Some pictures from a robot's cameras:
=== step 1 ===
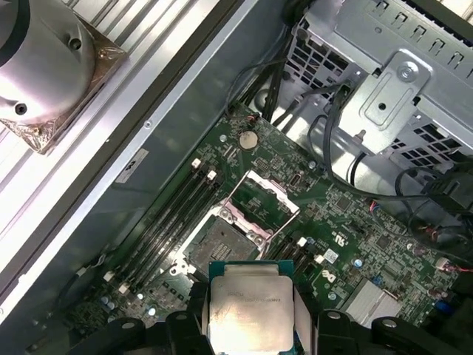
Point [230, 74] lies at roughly 10 in from the camera.
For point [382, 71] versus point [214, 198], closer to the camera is point [382, 71].
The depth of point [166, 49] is 14 in.
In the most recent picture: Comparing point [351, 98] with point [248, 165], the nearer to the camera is point [351, 98].
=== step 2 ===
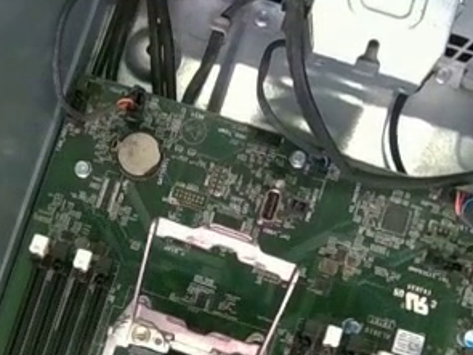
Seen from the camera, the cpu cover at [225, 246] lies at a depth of 12 in.
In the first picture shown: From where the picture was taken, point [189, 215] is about 12 in away.
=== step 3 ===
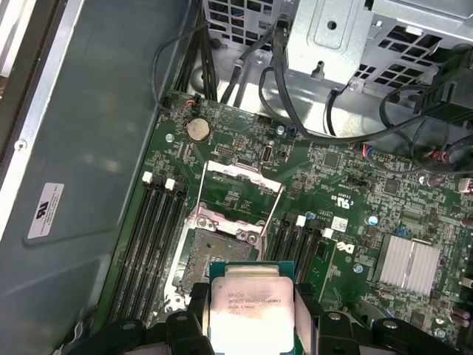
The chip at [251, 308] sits 6 in from the camera.
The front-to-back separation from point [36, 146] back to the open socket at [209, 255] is 5 in.
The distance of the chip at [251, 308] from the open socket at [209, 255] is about 4 in.
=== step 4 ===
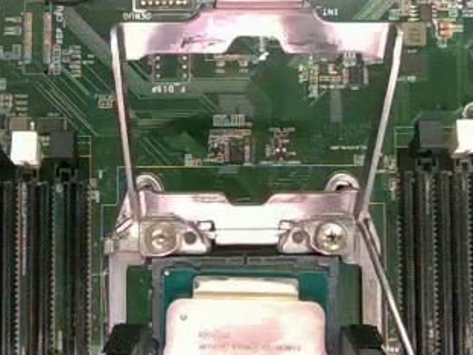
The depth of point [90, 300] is 7 in.
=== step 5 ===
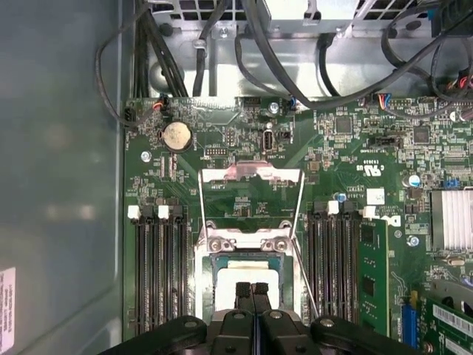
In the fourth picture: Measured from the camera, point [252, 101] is 7 in away.
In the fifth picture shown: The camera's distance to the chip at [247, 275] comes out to 8 in.
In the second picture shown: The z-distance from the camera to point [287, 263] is 12 in.
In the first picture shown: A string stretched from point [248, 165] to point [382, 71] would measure 6 in.
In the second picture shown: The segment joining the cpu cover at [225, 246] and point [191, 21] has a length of 5 in.
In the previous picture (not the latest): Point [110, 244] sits 7 in from the camera.
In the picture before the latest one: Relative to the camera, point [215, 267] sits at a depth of 7 in.
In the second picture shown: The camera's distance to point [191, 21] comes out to 13 in.
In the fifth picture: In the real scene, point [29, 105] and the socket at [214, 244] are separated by 5 in, point to point.
